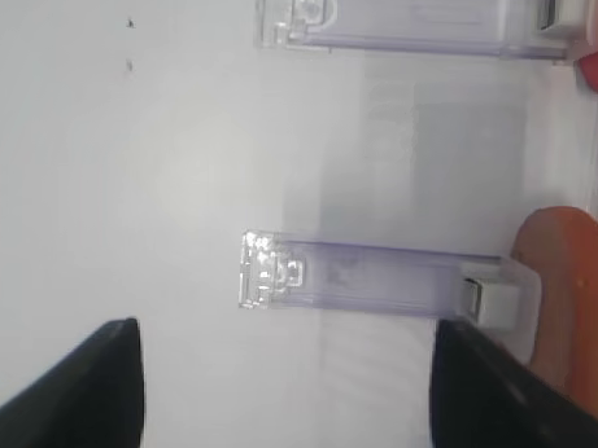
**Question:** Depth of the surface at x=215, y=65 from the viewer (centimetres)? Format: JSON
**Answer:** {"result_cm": 30.7}

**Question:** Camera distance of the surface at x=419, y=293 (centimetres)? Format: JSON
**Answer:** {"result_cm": 32.1}

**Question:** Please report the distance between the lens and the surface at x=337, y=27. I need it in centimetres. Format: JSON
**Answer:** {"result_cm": 30.3}

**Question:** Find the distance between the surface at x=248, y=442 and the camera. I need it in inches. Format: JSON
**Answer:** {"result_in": 13.3}

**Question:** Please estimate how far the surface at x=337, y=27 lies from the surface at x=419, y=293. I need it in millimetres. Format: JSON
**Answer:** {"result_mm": 137}

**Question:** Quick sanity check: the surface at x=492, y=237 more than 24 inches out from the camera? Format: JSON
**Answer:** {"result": false}

